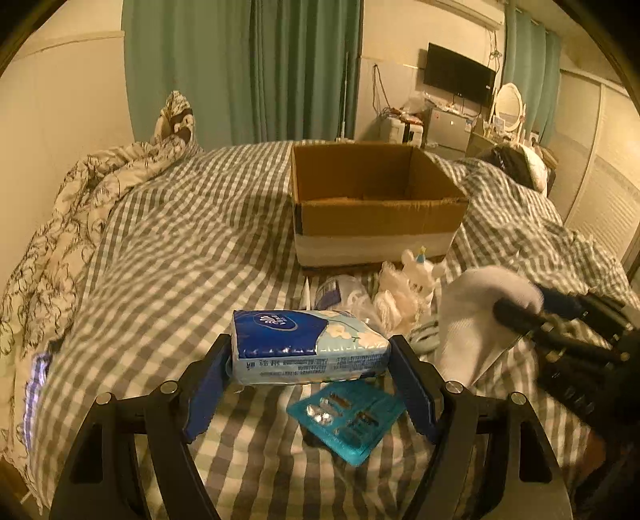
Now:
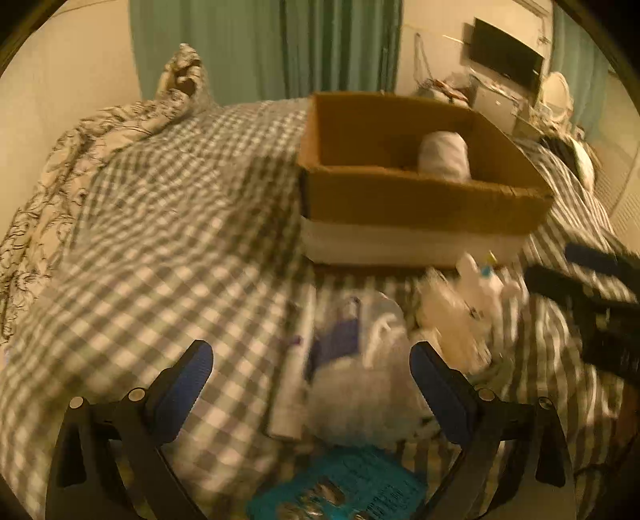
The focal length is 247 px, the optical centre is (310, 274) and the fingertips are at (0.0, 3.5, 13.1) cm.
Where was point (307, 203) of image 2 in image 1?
[300, 224]
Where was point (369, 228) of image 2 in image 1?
[338, 238]
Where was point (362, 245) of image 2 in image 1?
[335, 250]
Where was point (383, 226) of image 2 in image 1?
[347, 236]
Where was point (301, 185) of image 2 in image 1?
[296, 213]
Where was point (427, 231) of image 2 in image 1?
[376, 236]
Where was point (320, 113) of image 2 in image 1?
[297, 161]
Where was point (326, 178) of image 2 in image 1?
[311, 208]
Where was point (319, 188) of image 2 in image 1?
[307, 214]
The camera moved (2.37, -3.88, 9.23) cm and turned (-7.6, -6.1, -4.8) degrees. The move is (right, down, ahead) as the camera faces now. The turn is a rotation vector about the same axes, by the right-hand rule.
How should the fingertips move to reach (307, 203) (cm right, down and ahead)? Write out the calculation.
Match in image 1: (300, 224)
Lens distortion: small
Corrected for the turn = (300, 224) rotated by (7.6, 6.1, 4.8) degrees = (332, 189)
Disparity in x = 332 - 307 = 25 px
Pixels from centre = 332 - 310 = 22 px
Depth = (focal length * move right - pixels from centre * move ahead) / disparity = (247 * 2.37 - 22 * 9.23) / 25 = (585.39 - 203.06) / 25 = 382.33 / 25 = 15.3 cm
Right of the camera = (x - centre x) * depth / focal length = (307 - 310) * 15.3 / 247 = -0.2 cm
Down from the camera = (y - centre y) * depth / focal length = (203 - 274) * 15.3 / 247 = -4.4 cm
From the fingertips = (right, down, depth) - fingertips = (-0.2, -4.4, 15.3) - (0.0, 3.5, 13.1) = (-0.2, -7.9, 2.2) cm
Would the fingertips close on that exact spot? no
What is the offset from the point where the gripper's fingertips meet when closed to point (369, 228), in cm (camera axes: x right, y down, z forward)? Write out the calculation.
Match in image 1: (338, 238)
Lens distortion: too large to triangulate
Depth by eye ≈ 16.7 cm
Right of the camera = (x - centre x) * depth / focal length = (369 - 310) * 16.7 / 247 = 4.0 cm
Down from the camera = (y - centre y) * depth / focal length = (228 - 274) * 16.7 / 247 = -3.1 cm
From the fingertips = (right, down, depth) - fingertips = (4.0, -3.1, 16.7) - (0.0, 3.5, 13.1) = (4.0, -6.6, 3.6) cm
Would the fingertips close on that exact spot? no
